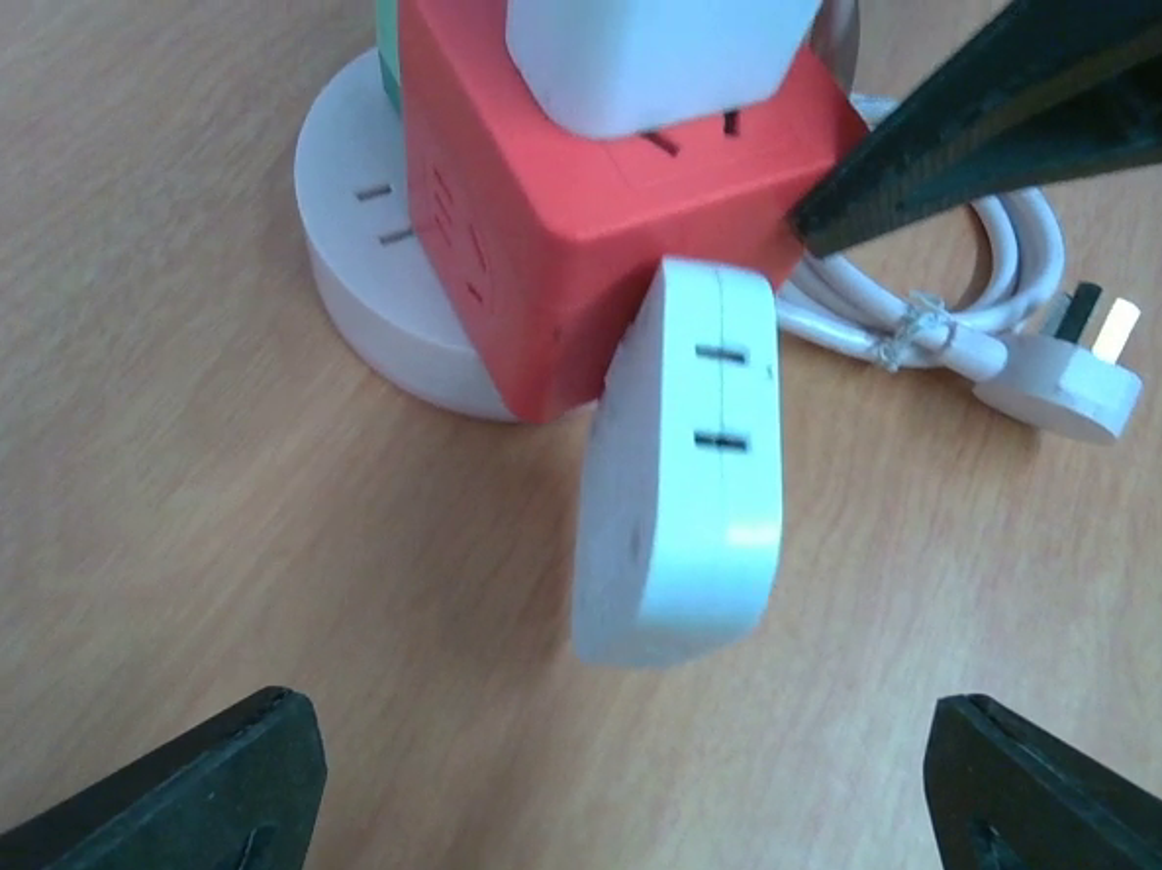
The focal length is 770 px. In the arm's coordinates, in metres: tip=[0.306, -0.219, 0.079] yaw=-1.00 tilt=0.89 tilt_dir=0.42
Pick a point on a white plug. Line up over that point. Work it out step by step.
White plug: pixel (612, 67)
Where the gripper would land: (564, 765)
Gap right in the picture ~ -0.009 m, ignoring height (the point only appears right of the landing spot because of the viewpoint)
Gap up in the picture ~ 0.077 m
Picture right, in the arm's axes = (cos(yaw), sin(yaw)) = (cos(-1.00), sin(-1.00)) = (0.540, -0.841)
Picture up, in the arm's axes = (-sin(yaw), cos(yaw)) = (0.841, 0.540)
Move = gap right * picture right + gap up * picture up = -0.009 * (0.540, -0.841) + 0.077 * (0.841, 0.540) = (0.060, 0.049) m
Goal = tip + move = (0.306, -0.219) + (0.060, 0.049) = (0.366, -0.170) m
Distance to move = sqrt(0.060**2 + 0.049**2) = 0.077 m
Lined up before moving (within 0.02 m)? 0.077 >= 0.02, so no
